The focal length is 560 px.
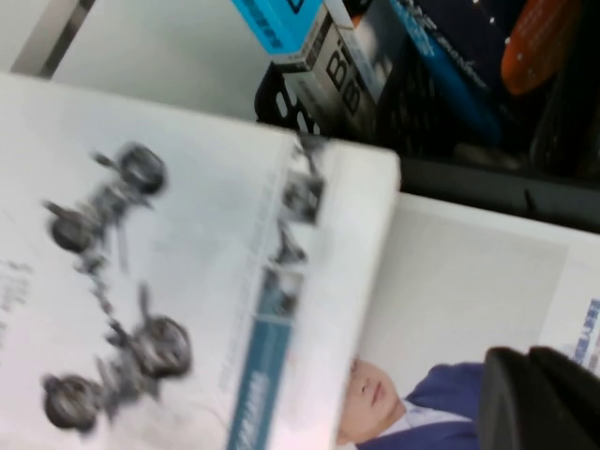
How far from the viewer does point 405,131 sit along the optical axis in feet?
1.076

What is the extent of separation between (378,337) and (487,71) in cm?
15.2

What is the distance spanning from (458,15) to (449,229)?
0.113m

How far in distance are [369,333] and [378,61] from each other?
0.536 ft

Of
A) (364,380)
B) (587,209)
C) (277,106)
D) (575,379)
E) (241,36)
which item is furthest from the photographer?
(241,36)

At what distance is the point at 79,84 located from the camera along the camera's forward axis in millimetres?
581

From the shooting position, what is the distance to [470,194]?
303 millimetres

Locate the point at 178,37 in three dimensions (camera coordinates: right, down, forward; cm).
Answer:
(-11.3, -19.6, 54.8)

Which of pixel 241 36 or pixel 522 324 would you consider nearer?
pixel 522 324

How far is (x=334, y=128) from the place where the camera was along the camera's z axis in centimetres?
36.7

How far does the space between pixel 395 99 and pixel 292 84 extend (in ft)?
0.200

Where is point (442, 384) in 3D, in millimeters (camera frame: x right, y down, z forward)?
(75, 73, 287)

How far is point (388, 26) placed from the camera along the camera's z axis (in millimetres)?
334

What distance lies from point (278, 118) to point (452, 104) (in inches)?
4.21

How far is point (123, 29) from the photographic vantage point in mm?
591

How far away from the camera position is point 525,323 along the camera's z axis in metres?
0.281

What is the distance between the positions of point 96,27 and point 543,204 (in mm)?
518

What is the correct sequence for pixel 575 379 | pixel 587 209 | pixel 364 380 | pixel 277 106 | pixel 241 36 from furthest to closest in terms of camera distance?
pixel 241 36, pixel 277 106, pixel 364 380, pixel 587 209, pixel 575 379

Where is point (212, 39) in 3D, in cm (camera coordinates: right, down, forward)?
(-7.7, -18.7, 52.7)

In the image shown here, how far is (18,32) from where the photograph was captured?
65.3 centimetres

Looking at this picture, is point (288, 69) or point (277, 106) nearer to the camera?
point (288, 69)

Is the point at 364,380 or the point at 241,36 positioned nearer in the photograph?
the point at 364,380

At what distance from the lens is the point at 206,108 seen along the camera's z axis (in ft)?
1.618
